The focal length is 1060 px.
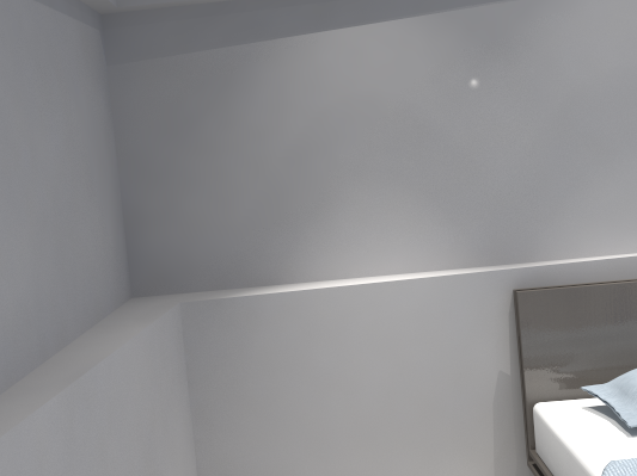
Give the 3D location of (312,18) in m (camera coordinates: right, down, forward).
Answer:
(-0.02, -0.83, 4.03)

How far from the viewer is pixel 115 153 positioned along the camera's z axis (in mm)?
4053

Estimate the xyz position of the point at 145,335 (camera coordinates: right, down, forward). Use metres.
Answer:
(-0.54, 0.30, 3.25)

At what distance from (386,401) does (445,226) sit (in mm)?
708

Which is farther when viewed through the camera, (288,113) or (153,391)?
(288,113)

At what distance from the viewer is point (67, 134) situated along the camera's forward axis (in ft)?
10.8

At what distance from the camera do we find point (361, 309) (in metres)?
3.91

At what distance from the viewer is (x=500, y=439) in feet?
13.1

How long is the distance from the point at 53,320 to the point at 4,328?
447 millimetres

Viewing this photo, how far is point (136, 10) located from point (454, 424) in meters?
1.97

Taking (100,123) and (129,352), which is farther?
(100,123)

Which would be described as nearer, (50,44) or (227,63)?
(50,44)

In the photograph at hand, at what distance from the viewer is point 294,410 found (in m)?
3.90

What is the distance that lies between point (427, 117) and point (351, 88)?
0.31 metres

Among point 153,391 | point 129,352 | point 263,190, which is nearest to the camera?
point 129,352

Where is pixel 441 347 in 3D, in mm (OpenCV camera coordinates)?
(454, 408, 3951)

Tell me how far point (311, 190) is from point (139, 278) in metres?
0.75

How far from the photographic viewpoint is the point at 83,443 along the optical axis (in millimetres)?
2507

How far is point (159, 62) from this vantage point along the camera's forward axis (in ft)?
13.3

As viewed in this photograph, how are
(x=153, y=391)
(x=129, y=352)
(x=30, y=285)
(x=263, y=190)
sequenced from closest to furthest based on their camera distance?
(x=30, y=285), (x=129, y=352), (x=153, y=391), (x=263, y=190)

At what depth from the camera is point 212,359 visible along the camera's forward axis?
386cm

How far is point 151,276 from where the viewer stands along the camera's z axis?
4102mm

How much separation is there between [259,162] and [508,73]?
0.99 m
